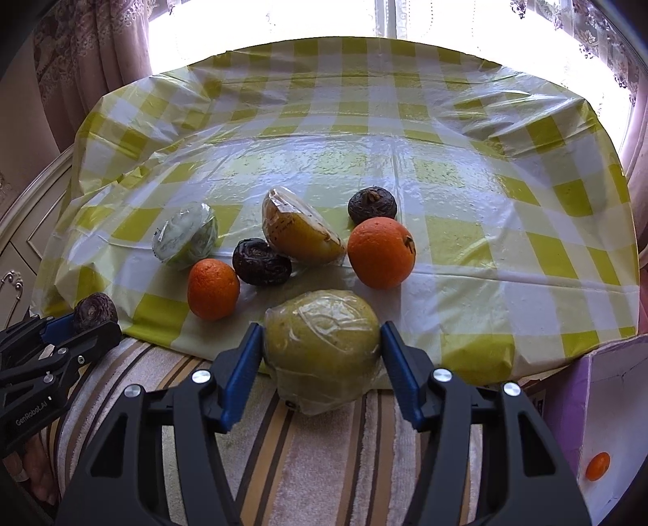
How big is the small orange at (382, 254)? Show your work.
Actual size: about 4.2 cm
Edge pixels: (373, 217), (391, 287)
Size in the image = sqrt((391 - 373)^2 + (287 - 217)^2) = 72 px
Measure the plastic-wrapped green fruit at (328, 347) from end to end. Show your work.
Actual size: about 5.2 cm
Edge pixels: (269, 372), (379, 326)
Size in the image = sqrt((379 - 269)^2 + (372 - 326)^2) = 119 px
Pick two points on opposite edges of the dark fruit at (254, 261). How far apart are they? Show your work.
Actual size: about 3.9 cm
Edge pixels: (236, 247), (283, 283)
Size in the image = sqrt((283 - 236)^2 + (283 - 247)^2) = 59 px
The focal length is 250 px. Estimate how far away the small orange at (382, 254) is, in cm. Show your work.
Distance from the camera = focal length * actual size / size in the image = 250 * 4.2 / 72 = 14.6 cm
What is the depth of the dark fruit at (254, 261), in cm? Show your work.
Distance from the camera = focal length * actual size / size in the image = 250 * 3.9 / 59 = 16.5 cm
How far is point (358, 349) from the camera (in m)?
0.10
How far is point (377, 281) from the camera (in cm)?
14.2
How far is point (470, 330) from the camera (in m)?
0.13
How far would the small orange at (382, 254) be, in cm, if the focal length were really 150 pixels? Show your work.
Distance from the camera = focal length * actual size / size in the image = 150 * 4.2 / 72 = 8.8 cm
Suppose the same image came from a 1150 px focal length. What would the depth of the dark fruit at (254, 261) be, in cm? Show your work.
Distance from the camera = focal length * actual size / size in the image = 1150 * 3.9 / 59 = 76.0 cm
